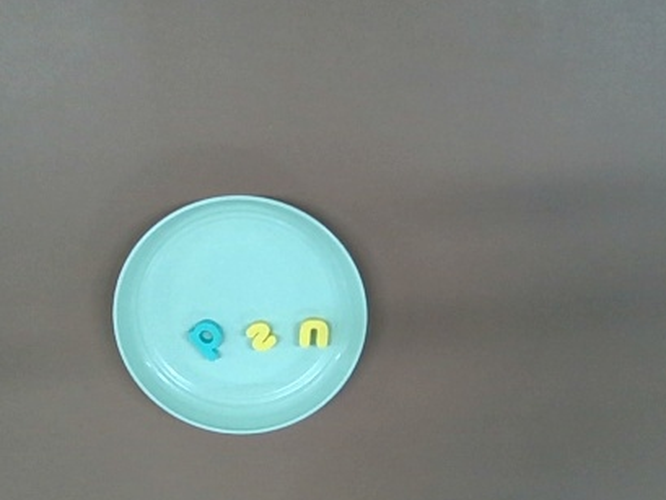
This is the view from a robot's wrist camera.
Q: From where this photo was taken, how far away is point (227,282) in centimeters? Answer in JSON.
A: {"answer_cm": 50.0}
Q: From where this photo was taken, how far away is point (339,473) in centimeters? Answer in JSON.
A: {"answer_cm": 55.5}
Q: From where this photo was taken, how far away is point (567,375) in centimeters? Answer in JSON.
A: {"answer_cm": 55.1}
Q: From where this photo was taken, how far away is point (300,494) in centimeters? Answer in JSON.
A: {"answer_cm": 55.7}
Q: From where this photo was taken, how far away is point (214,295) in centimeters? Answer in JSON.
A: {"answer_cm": 50.1}
